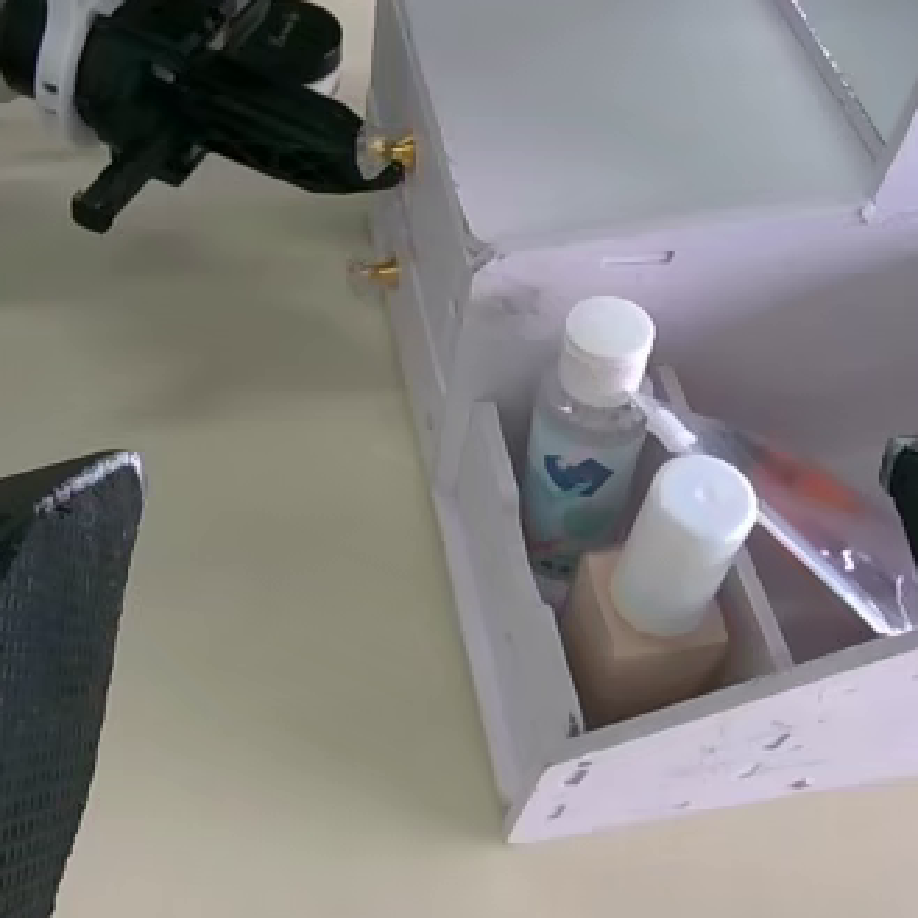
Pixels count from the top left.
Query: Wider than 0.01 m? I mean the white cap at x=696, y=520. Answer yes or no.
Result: yes
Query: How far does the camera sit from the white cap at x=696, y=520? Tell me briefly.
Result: From the viewpoint of this photo, the white cap at x=696, y=520 is 24.1 cm away.
